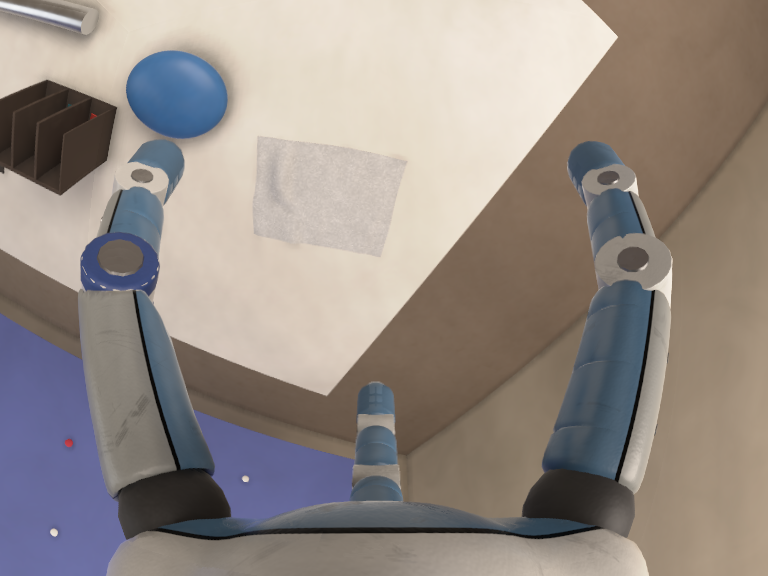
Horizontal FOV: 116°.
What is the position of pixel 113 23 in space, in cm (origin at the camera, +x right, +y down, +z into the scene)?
(-42.1, -41.2, 37.9)

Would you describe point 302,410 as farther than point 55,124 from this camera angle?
Yes

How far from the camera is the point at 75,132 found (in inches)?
15.14

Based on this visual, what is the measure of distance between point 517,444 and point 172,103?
204.3 cm

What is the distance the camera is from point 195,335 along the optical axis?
806 mm

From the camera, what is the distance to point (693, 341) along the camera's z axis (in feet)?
3.822

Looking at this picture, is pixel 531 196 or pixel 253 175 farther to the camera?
pixel 531 196

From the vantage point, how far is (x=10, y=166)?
1.223ft

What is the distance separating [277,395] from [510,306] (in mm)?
1438

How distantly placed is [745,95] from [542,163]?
1149 millimetres

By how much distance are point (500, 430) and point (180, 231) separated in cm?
194.1

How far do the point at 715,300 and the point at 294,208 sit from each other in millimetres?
1590

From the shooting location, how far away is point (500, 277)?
162.9cm

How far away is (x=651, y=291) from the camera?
0.061m

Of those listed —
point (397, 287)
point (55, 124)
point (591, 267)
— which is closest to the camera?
point (55, 124)

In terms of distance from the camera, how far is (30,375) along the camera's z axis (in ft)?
2.585

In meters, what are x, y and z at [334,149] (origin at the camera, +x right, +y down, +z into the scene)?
(-0.076, -0.212, 0.549)

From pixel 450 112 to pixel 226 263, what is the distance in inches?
18.98

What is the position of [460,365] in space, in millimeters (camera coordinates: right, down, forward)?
(418, 423, 2010)

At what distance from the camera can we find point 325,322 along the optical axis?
78.1 cm

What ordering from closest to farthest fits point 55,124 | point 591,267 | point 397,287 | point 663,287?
point 663,287 < point 55,124 < point 397,287 < point 591,267

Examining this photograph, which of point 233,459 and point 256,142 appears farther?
point 233,459

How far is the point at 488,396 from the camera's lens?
2206 millimetres
